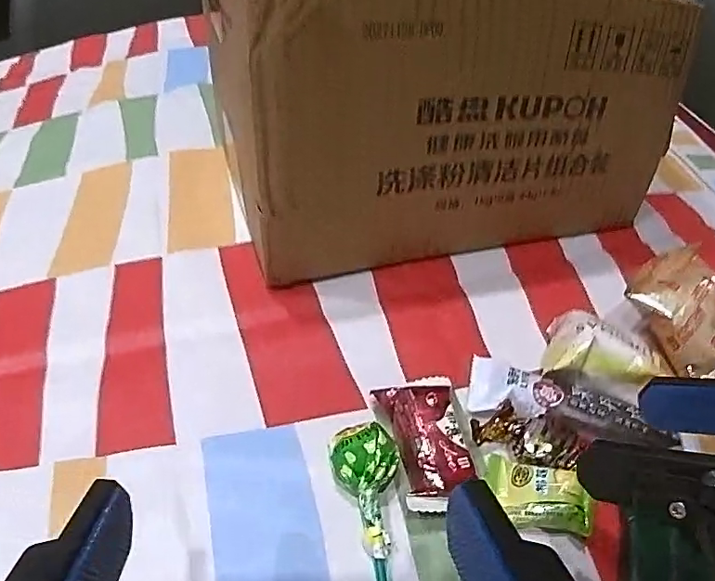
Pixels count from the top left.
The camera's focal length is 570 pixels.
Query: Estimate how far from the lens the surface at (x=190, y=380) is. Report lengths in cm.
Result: 23.7 centimetres
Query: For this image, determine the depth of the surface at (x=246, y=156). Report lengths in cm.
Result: 25.1 centimetres
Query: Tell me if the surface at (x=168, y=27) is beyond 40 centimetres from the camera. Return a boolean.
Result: True
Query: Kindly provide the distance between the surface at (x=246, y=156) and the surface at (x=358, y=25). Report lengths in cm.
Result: 8.5 centimetres
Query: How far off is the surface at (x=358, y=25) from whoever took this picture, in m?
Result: 0.194 metres
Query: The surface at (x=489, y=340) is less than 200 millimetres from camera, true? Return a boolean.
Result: False
